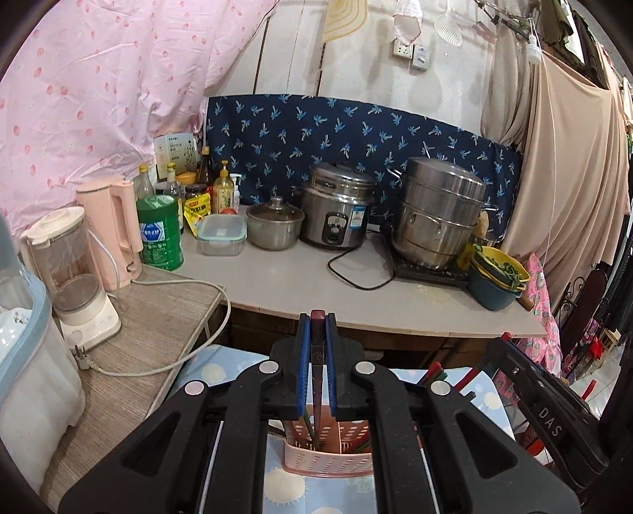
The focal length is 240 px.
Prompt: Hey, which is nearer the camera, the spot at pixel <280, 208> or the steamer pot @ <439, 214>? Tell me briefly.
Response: The steamer pot @ <439, 214>, I think.

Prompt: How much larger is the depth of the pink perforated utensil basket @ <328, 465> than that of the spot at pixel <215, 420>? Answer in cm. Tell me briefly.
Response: 15.8 cm farther.

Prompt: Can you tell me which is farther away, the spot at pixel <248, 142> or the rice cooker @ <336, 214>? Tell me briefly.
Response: The farther one is the spot at pixel <248, 142>.

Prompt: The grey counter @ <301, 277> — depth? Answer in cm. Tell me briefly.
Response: Depth: 65.2 cm.

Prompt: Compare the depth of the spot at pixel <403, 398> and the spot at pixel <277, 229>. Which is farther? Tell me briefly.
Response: I think the spot at pixel <277, 229>.

